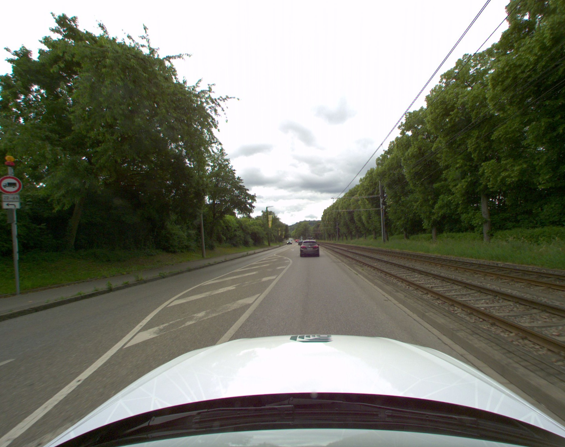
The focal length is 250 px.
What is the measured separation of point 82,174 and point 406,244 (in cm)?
2603

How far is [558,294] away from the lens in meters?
5.74

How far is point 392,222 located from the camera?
40.4 meters

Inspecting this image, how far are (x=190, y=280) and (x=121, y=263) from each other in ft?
25.3

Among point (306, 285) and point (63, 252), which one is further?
point (63, 252)

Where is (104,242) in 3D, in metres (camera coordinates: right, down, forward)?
(-11.08, 1.26, 17.13)

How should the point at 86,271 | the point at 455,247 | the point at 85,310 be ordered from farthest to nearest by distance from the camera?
the point at 455,247 → the point at 86,271 → the point at 85,310

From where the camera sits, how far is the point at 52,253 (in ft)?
44.7

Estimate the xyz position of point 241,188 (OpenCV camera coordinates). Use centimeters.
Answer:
(-487, -410, 3189)

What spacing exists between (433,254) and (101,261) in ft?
71.8

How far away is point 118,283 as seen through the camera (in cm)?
1077

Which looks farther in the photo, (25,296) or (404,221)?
(404,221)

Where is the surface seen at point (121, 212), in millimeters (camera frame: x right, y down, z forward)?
(-9874, -591, 16909)

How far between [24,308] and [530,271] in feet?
53.2

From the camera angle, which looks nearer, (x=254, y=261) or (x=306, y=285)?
(x=306, y=285)

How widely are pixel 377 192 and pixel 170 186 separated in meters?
31.1

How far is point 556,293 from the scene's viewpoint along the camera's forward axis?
5872 mm

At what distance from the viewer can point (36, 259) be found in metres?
12.8

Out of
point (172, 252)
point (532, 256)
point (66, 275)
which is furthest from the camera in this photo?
point (172, 252)

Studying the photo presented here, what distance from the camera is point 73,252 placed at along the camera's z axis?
590 inches

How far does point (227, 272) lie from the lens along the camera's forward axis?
13.2 metres

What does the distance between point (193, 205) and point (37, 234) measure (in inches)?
322

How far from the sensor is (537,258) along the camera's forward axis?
376 inches
